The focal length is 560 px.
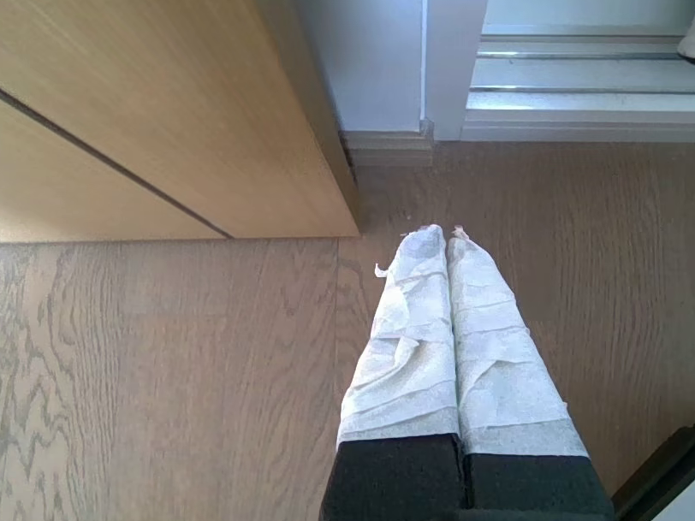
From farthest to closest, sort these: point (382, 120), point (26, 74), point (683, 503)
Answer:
point (382, 120) → point (683, 503) → point (26, 74)

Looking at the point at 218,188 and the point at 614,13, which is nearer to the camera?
the point at 218,188

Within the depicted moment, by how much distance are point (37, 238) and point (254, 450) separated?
348mm

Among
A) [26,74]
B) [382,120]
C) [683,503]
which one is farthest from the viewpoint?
[382,120]

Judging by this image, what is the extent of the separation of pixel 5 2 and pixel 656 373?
2.173ft

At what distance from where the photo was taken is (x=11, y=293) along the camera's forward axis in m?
0.696

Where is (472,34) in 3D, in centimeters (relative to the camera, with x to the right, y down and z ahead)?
(10.3, -18.5, 45.1)

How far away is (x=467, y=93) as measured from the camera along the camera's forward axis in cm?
55.7

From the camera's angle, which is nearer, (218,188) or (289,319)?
(218,188)

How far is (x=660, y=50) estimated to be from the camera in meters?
0.597

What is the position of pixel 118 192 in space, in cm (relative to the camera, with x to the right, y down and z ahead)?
(-19.1, -5.7, 48.2)

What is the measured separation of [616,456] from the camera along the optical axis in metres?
0.598

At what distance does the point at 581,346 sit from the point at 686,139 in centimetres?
28.4

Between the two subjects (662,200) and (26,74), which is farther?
(662,200)

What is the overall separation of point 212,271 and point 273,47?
0.449m

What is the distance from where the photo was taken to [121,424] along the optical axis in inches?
25.80

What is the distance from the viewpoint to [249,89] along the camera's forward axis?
0.301 metres

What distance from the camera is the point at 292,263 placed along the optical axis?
0.671 m

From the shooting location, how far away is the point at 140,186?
18.31 inches

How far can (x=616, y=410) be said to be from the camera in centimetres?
60.6

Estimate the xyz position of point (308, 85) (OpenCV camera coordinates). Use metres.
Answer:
(-0.022, -0.106, 0.342)

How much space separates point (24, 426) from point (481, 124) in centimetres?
64.0

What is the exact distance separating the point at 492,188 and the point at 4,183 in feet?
1.619
